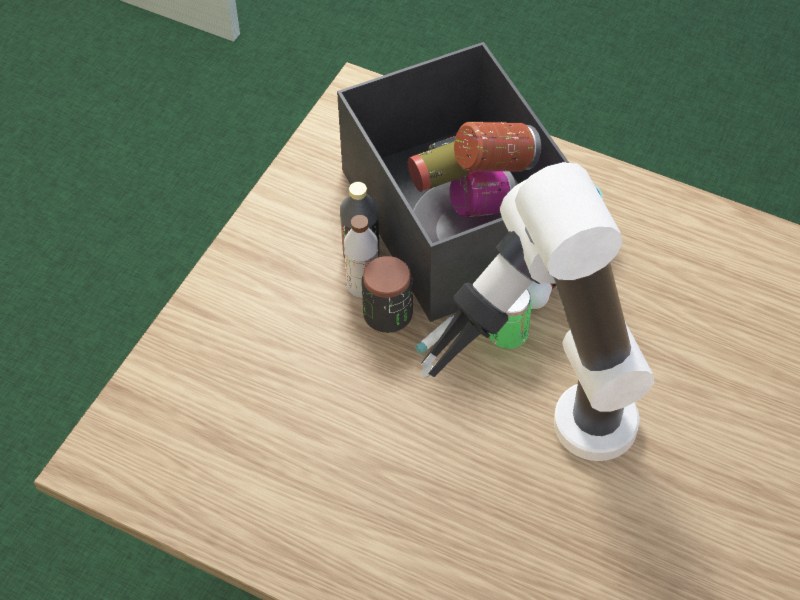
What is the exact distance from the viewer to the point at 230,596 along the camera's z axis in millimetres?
3123

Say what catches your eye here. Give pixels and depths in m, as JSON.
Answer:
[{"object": "jar", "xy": [497, 147], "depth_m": 2.452}]

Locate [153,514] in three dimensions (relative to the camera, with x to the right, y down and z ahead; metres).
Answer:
(-0.406, 0.353, 2.312)

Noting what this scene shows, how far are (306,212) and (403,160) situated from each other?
0.740 ft

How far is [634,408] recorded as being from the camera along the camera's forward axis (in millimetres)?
2380

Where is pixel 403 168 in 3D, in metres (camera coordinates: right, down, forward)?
(0.007, -0.257, 2.745)

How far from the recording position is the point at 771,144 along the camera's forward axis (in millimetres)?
3895

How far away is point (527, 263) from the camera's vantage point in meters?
1.999

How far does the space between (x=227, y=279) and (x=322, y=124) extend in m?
0.420

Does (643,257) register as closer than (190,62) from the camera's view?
Yes

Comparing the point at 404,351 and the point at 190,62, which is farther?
the point at 190,62

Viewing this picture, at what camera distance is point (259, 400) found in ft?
8.002

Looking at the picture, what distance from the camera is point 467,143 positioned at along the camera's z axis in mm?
2465

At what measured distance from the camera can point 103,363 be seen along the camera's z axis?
3491mm

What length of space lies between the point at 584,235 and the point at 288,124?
2234mm

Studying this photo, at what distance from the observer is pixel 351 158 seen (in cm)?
264.5

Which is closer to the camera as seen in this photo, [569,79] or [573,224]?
[573,224]

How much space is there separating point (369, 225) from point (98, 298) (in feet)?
4.308
